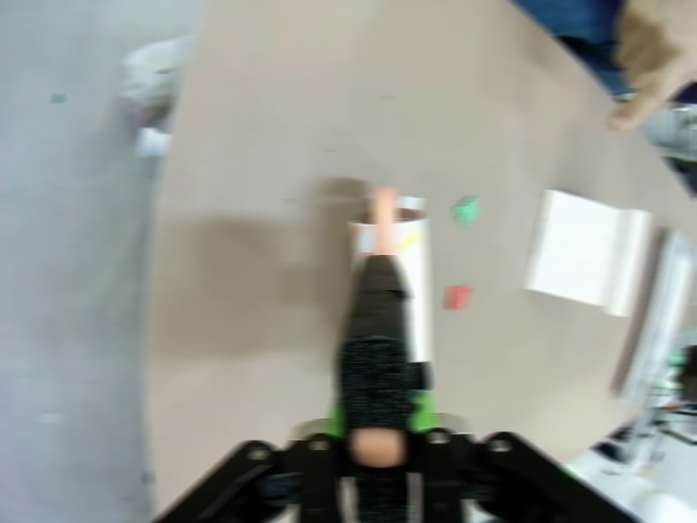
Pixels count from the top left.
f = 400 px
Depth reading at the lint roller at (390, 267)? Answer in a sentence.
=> The estimated depth of the lint roller at (390, 267) from the camera is 15.5 cm.
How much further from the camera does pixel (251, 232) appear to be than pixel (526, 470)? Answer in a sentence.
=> Behind pixel (526, 470), at a greater camera distance, sits pixel (251, 232), by 14.1 cm.
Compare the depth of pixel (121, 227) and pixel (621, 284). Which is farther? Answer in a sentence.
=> Between pixel (121, 227) and pixel (621, 284), the one lying at greater depth is pixel (121, 227).
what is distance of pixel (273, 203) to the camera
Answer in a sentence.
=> The depth at pixel (273, 203) is 22.8 cm.
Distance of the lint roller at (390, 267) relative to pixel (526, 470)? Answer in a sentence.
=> Measured point to point, pixel (526, 470) and the lint roller at (390, 267) are 9.2 cm apart.
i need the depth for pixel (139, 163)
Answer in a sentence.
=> Seen from the camera, pixel (139, 163) lies at a depth of 86.9 cm.
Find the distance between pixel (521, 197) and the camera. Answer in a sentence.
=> The camera is separated from pixel (521, 197) by 33.7 cm.
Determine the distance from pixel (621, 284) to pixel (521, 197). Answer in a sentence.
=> The estimated distance from pixel (521, 197) to pixel (621, 284) is 13.6 cm.
